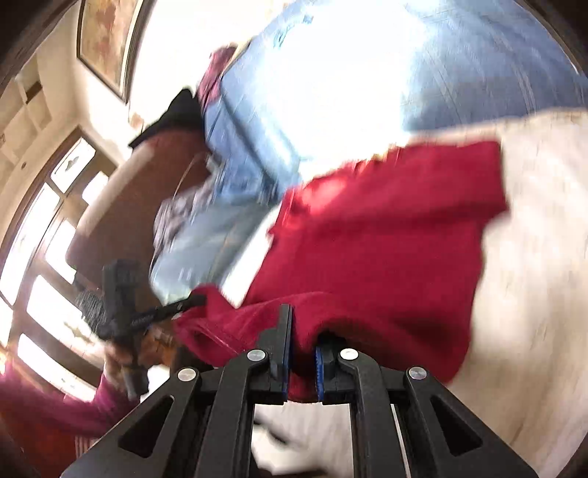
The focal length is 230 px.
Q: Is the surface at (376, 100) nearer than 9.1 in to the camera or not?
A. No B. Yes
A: A.
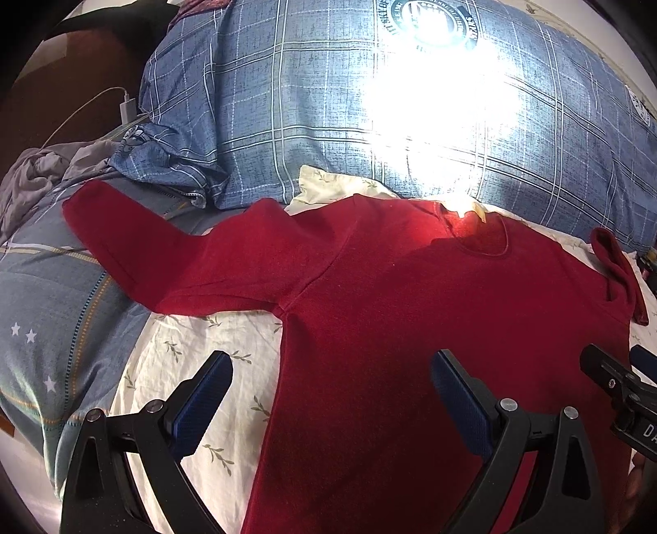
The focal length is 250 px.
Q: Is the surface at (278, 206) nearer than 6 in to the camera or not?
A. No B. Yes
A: A.
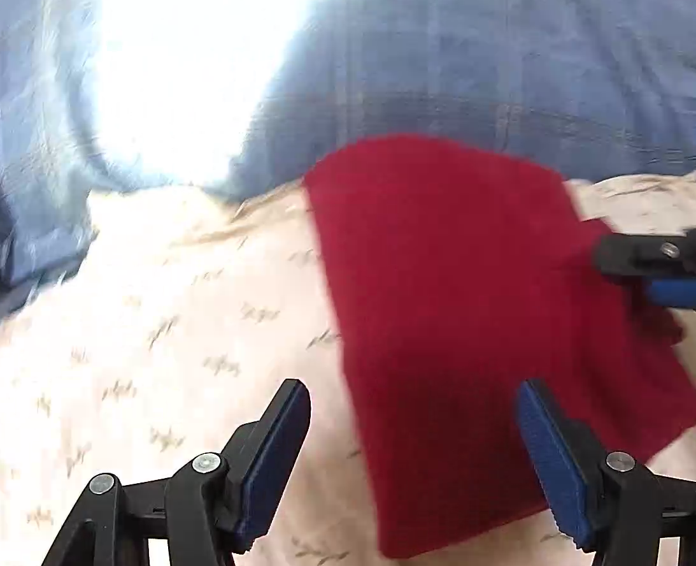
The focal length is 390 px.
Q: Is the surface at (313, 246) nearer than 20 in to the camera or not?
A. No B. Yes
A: B.
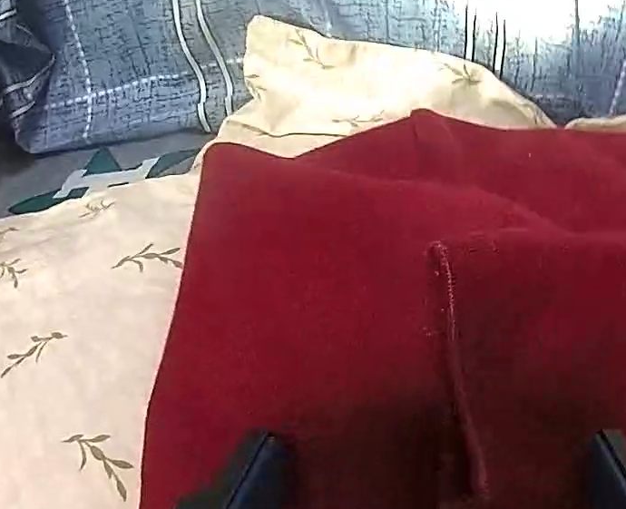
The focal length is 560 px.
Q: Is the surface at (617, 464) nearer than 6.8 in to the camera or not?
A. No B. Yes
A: B.
